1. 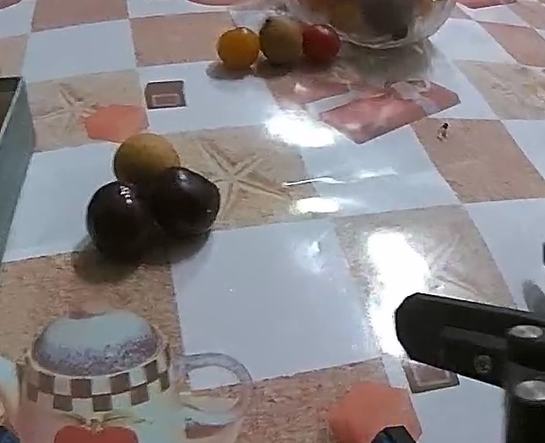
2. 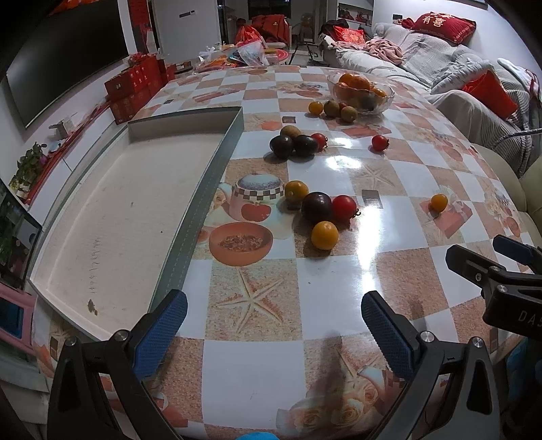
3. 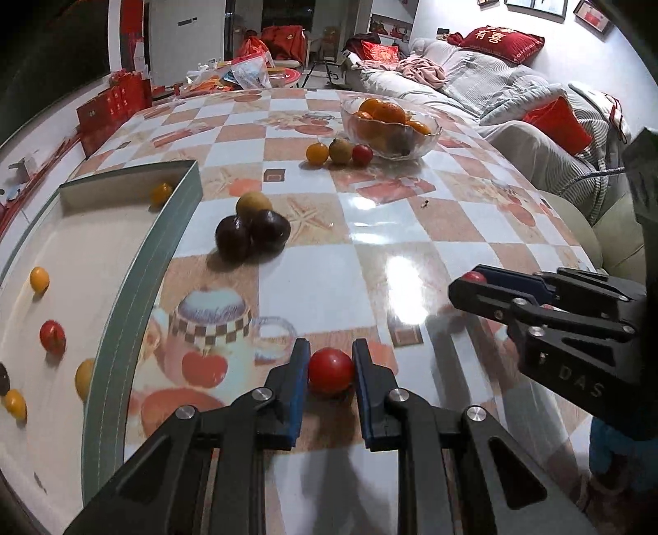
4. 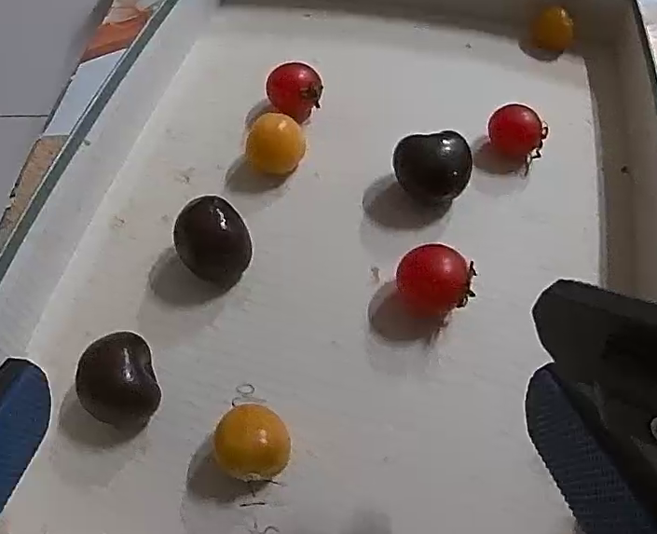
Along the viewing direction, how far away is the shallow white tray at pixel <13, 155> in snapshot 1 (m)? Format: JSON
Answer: {"estimate_m": 0.191}
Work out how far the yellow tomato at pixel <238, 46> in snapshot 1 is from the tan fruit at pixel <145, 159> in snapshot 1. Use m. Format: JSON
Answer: {"estimate_m": 0.109}
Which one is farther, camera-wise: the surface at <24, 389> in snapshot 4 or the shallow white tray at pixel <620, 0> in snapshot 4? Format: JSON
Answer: {"estimate": "shallow white tray at pixel <620, 0> in snapshot 4"}
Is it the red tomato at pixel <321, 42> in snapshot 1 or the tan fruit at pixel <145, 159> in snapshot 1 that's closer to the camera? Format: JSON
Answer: {"estimate": "tan fruit"}
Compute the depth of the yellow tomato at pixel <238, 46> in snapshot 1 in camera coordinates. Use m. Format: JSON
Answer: {"estimate_m": 0.272}
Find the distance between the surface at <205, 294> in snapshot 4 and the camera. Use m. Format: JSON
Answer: {"estimate_m": 0.192}
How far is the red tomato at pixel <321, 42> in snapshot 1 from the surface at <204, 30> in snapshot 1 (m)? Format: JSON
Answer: {"estimate_m": 0.075}
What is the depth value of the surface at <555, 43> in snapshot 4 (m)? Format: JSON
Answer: {"estimate_m": 0.238}
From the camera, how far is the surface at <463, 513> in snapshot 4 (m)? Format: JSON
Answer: {"estimate_m": 0.154}
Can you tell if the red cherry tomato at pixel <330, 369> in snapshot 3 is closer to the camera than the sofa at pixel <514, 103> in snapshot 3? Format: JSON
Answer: {"estimate": true}
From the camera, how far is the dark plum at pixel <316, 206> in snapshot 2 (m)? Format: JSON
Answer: {"estimate_m": 0.164}
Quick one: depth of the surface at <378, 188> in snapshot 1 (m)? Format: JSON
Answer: {"estimate_m": 0.229}
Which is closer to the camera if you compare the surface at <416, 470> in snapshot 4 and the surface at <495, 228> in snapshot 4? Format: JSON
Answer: {"estimate": "surface at <416, 470> in snapshot 4"}
